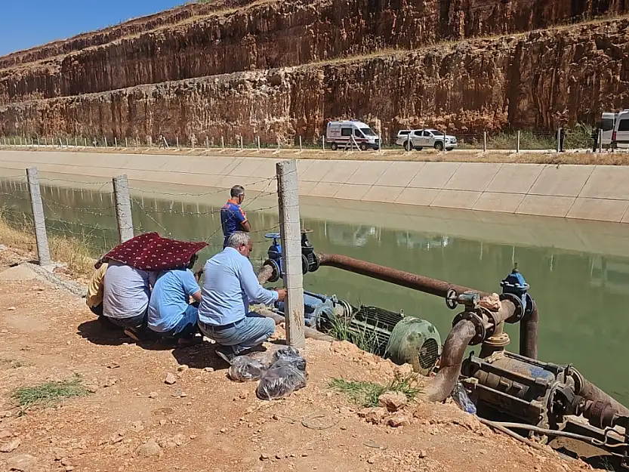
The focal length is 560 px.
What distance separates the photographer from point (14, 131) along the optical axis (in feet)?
220

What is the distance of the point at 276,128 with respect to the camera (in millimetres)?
42608

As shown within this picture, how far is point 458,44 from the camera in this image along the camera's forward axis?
3350 centimetres

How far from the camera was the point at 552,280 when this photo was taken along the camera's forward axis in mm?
11663

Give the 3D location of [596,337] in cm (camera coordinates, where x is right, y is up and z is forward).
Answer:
(433, -156, 851)

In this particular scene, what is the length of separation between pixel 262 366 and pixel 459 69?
31321 mm

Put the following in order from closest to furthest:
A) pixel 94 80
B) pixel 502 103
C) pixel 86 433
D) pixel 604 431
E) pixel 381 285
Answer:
pixel 86 433 < pixel 604 431 < pixel 381 285 < pixel 502 103 < pixel 94 80

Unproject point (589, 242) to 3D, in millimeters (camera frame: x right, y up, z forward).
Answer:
(7204, -159, 14507)

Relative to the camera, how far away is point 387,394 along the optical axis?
15.0ft

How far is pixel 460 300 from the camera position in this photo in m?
5.62

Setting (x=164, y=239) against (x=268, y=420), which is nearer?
(x=268, y=420)

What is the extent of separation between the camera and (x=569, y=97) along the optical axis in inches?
1136

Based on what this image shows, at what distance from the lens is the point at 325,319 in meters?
7.12

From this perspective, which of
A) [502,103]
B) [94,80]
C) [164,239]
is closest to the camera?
[164,239]

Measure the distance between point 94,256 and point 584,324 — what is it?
370 inches

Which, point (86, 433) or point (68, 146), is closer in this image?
point (86, 433)

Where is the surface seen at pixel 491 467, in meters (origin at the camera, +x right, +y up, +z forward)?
(1.22, -1.58, 3.81)

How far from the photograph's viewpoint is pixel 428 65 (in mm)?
34277

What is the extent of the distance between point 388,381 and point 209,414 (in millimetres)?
1687

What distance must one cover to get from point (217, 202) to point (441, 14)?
21.9m

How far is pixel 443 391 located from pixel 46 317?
5017 mm

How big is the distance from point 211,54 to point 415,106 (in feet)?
82.7

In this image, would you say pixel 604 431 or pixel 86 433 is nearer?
pixel 86 433
